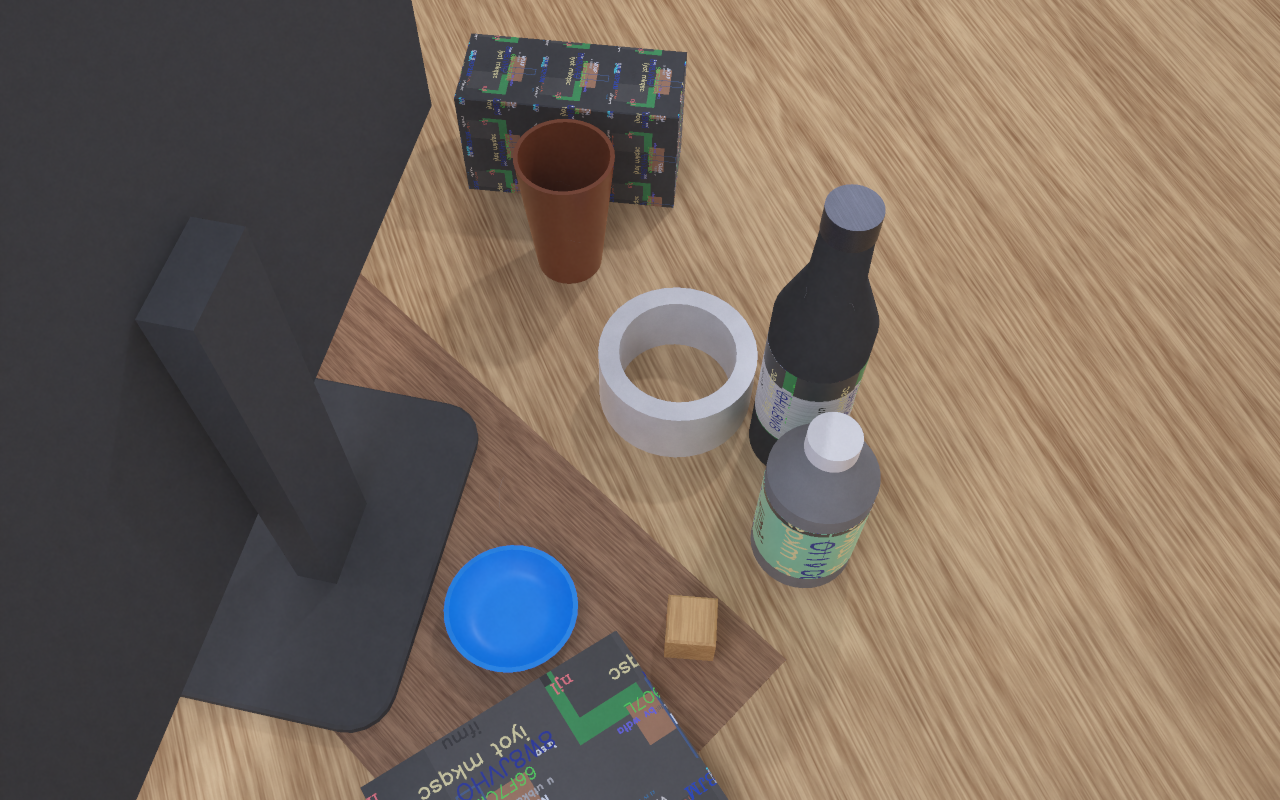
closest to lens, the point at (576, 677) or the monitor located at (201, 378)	the monitor located at (201, 378)
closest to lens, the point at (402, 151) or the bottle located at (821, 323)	the bottle located at (821, 323)
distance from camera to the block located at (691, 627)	0.658 m
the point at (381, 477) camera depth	0.726 m
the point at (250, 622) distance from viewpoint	0.676 m
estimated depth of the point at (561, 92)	0.789 m
